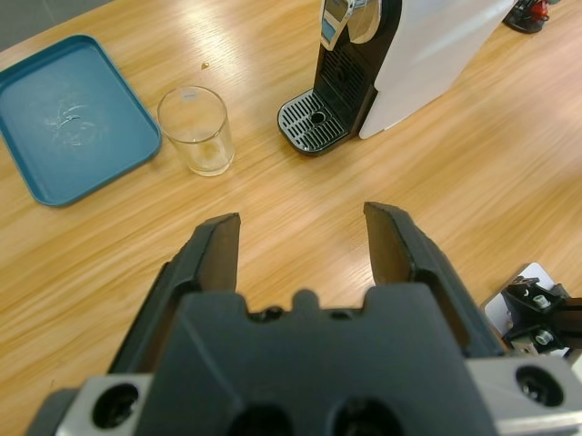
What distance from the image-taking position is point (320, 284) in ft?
1.096

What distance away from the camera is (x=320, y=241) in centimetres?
34.8

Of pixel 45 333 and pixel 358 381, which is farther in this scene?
pixel 45 333

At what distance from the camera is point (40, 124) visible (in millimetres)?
352

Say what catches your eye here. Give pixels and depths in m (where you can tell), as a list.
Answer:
- blue tray (63, 117): 0.358 m
- glass (195, 127)
- drip grate (314, 123): 0.363 m

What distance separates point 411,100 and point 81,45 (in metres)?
0.482

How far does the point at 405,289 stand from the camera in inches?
2.37

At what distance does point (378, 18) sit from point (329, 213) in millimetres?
205

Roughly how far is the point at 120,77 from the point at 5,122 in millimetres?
166

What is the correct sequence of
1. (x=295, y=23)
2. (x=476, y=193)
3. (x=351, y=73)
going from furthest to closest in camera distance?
(x=295, y=23)
(x=476, y=193)
(x=351, y=73)

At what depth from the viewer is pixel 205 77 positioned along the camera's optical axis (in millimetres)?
393

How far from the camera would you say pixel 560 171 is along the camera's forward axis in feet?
1.332

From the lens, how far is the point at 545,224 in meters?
0.380

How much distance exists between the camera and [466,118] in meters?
0.414

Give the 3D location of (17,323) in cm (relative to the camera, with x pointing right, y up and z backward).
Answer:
(-31.5, -10.0, -29.4)

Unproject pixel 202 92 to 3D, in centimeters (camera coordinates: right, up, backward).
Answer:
(-10.6, 16.0, -30.1)

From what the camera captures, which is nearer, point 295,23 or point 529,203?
point 529,203

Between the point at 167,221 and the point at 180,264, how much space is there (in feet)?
0.947
